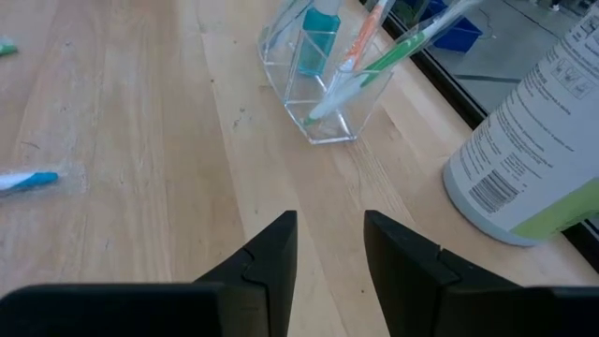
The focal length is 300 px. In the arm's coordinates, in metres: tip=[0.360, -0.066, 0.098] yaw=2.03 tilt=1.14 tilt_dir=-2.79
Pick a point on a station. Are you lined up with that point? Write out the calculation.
Station: pixel (321, 80)
Going straight down, the gripper lands at: (281, 314)
Offset right in the picture ≈ 0.032 m
Offset up in the picture ≈ 0.257 m
Picture right, in the arm's axes = (cos(yaw), sin(yaw)) = (cos(2.03), sin(2.03)) = (-0.443, 0.896)
Picture up, in the arm's axes = (-sin(yaw), cos(yaw)) = (-0.896, -0.443)
Move = offset right × picture right + offset up × picture up = 0.032 × (-0.443, 0.896) + 0.257 × (-0.896, -0.443) = (-0.244, -0.085) m
Goal = tip + move = (0.360, -0.066) + (-0.244, -0.085) = (0.116, -0.151) m
Length of the move = √((-0.244)² + (-0.085)²) = 0.258 m
Lined up (within 0.02 m)? 0.258 ≥ 0.02, so no
